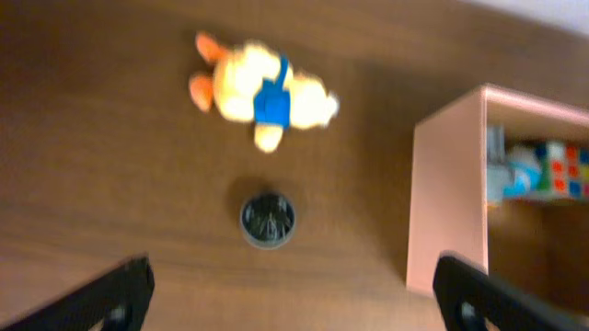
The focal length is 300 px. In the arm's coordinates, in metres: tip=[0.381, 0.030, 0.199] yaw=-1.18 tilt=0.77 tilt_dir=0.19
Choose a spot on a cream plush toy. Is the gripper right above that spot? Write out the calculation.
Cream plush toy: pixel (267, 96)
Where the gripper would land: (254, 262)
Error right in the picture ≈ 0.002 m
Error up in the picture ≈ 0.149 m
Picture right, in the arm's axes = (cos(yaw), sin(yaw)) = (cos(-1.18), sin(-1.18)) = (0.381, -0.925)
Picture up, in the arm's axes = (-sin(yaw), cos(yaw)) = (0.925, 0.381)
Move = error right · picture right + error up · picture up = 0.002 · (0.381, -0.925) + 0.149 · (0.925, 0.381) = (0.139, 0.055) m
New position = tip + move = (0.381, 0.030) + (0.139, 0.055) = (0.520, 0.085) m
Length of the move = √(0.139² + 0.055²) = 0.149 m
Lined up (within 0.02 m)? 0.149 ≥ 0.02, so no
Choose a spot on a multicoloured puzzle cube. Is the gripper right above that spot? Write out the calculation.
Multicoloured puzzle cube: pixel (563, 157)
Where the gripper would land: (254, 262)
Error right in the picture ≈ 0.329 m
Error up in the picture ≈ 0.112 m
Picture right, in the arm's axes = (cos(yaw), sin(yaw)) = (cos(-1.18), sin(-1.18)) = (0.381, -0.925)
Picture up, in the arm's axes = (-sin(yaw), cos(yaw)) = (0.925, 0.381)
Move = error right · picture right + error up · picture up = 0.329 · (0.381, -0.925) + 0.112 · (0.925, 0.381) = (0.229, -0.262) m
New position = tip + move = (0.381, 0.030) + (0.229, -0.262) = (0.610, -0.232) m
Length of the move = √(0.229² + (-0.262)²) = 0.348 m
Lined up (within 0.02 m)? 0.348 ≥ 0.02, so no
